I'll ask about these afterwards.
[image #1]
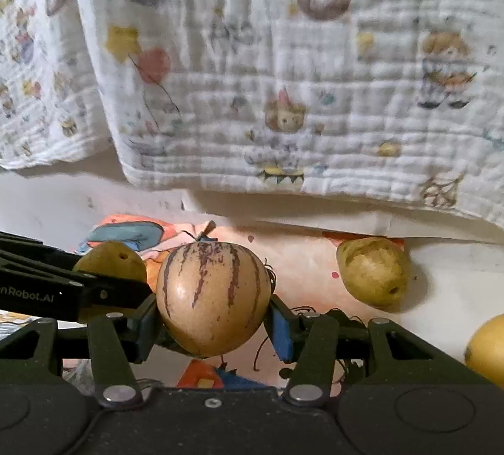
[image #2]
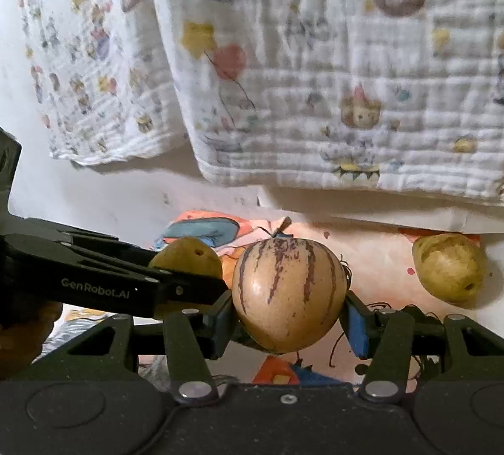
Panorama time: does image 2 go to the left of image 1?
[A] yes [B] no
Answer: [A] yes
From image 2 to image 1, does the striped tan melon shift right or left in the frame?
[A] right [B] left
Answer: [B] left
